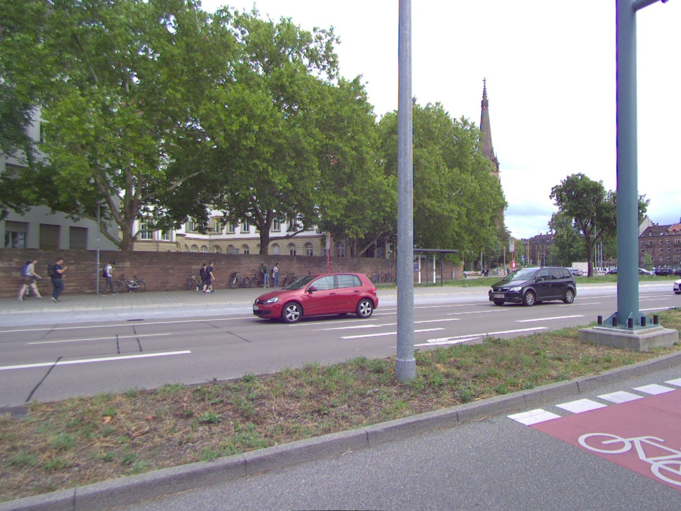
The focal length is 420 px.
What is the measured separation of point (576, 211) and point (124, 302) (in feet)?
150

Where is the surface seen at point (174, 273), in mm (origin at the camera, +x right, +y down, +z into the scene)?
(-9773, 1008, 24699)

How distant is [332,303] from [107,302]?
9723 millimetres

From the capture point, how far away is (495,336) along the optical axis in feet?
24.9

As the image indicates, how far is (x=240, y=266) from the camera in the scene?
27760 mm

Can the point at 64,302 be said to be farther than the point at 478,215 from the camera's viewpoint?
No

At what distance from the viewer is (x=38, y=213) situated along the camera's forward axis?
28312mm

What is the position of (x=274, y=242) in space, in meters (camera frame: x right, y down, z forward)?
(-10.31, -1.87, 65.48)

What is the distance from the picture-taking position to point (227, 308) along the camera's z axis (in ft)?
54.8

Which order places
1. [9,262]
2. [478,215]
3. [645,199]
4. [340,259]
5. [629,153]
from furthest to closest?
[478,215] > [645,199] > [340,259] > [9,262] > [629,153]

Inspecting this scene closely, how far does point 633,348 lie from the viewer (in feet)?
21.6

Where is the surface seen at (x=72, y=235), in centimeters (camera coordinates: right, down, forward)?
(-1950, -143, 3060)

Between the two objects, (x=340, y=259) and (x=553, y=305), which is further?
(x=340, y=259)

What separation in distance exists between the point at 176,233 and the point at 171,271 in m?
37.6

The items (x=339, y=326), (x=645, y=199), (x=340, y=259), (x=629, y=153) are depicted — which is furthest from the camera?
(x=645, y=199)

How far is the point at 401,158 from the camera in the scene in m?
5.04

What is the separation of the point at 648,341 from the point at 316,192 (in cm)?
2259

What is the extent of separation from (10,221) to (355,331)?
2783 centimetres

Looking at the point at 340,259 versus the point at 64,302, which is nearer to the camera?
the point at 64,302

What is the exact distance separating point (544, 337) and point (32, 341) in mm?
10247

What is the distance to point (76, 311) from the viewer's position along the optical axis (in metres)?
15.4

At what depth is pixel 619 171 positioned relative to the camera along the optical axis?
25.0 ft

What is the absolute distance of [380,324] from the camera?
11.2 meters
